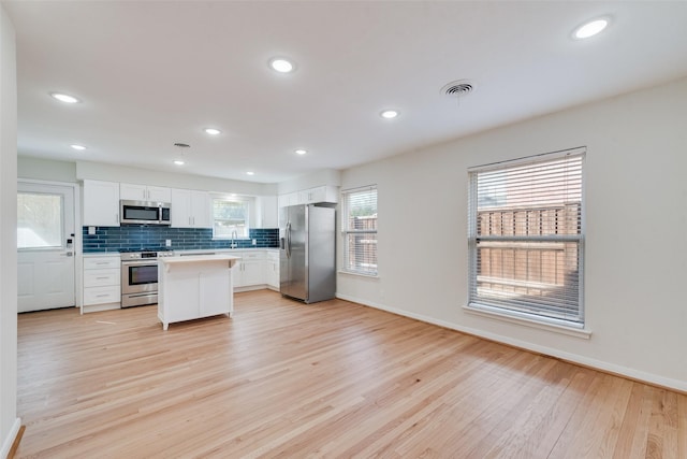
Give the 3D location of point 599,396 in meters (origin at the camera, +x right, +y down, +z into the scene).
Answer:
(1.96, 1.27, 2.21)

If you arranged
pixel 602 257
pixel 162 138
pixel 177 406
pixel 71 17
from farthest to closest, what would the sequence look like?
1. pixel 162 138
2. pixel 602 257
3. pixel 177 406
4. pixel 71 17

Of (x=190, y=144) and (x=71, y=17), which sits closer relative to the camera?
(x=71, y=17)

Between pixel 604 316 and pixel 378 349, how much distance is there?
6.88 feet

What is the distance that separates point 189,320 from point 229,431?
9.07 ft

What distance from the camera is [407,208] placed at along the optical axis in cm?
431

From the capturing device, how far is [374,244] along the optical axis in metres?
5.00

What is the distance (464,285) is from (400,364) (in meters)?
1.41

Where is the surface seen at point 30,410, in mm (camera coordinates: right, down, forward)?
(-2192, 1263, 2031)

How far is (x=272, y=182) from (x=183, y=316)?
12.0 ft

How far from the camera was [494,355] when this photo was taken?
2963mm

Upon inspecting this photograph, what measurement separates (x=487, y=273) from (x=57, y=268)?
6658 millimetres

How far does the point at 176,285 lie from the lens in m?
3.87

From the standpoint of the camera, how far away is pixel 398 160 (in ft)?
14.6

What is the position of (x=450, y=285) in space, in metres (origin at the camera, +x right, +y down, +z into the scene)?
(1.38, 0.72, 3.75)

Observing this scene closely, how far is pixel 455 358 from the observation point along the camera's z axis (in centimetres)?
288

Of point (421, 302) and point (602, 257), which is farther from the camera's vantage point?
point (421, 302)

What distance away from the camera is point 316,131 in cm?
338

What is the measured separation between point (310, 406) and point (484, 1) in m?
2.70

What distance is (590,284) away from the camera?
268cm

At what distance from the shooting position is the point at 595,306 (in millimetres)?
2656

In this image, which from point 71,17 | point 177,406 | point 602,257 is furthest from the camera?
point 602,257

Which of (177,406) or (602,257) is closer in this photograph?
(177,406)
